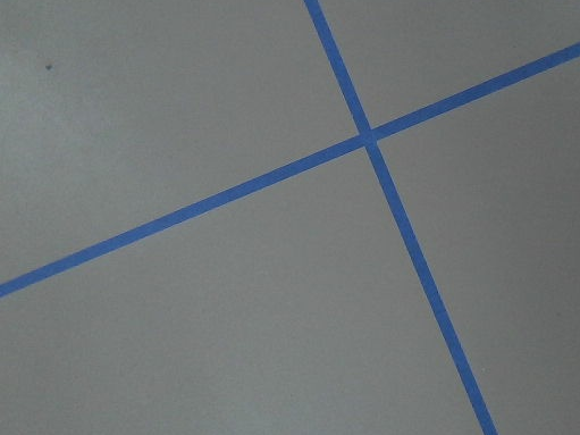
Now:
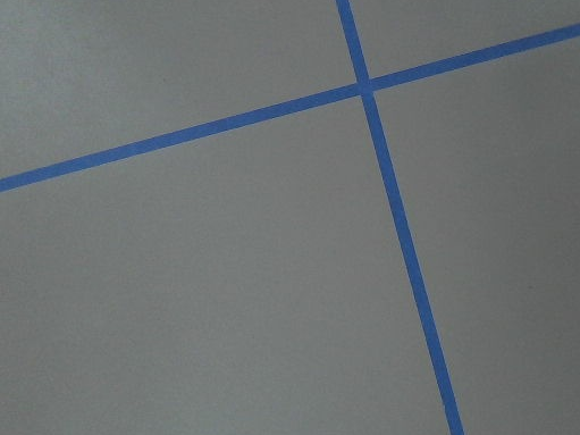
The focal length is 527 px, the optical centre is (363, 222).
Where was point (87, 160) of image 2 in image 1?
[106, 245]
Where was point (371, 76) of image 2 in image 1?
[373, 126]
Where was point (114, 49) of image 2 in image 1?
[116, 133]
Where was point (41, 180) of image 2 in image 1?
[64, 270]
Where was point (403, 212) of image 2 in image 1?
[422, 258]
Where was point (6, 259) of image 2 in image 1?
[42, 351]
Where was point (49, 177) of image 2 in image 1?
[71, 267]
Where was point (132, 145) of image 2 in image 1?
[147, 225]
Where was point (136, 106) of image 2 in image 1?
[146, 186]
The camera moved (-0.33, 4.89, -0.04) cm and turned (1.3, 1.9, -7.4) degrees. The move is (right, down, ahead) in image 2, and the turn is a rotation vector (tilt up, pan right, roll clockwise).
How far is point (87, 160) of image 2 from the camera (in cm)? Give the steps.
Same point in image 1: (106, 245)
Lens distortion: small
With the camera's turn undone = (106, 245) rotated by (-1.3, -1.9, 7.4) degrees = (82, 222)
Disparity in y = 222 − 160 = 62 px
Pixels from centre = 222 − 222 = 0 px
Depth = (focal length × move down − pixels from centre × move ahead) / disparity = (527 × 4.89 − 0 × (-0.04)) / 62 = (2577.03 − 0) / 62 = 2577.03 / 62 = 41.6 cm
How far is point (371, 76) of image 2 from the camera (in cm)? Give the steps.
Same point in image 1: (373, 126)
Lens distortion: small
With the camera's turn undone = (373, 126) rotated by (-1.3, -1.9, 7.4) degrees = (367, 139)
Disparity in y = 139 − 76 = 63 px
Pixels from centre = 139 − 222 = -83 px
Depth = (focal length × move down − pixels from centre × move ahead) / disparity = (527 × 4.89 − (-83) × (-0.04)) / 63 = (2577.03 − 3.32) / 63 = 2573.71 / 63 = 40.9 cm
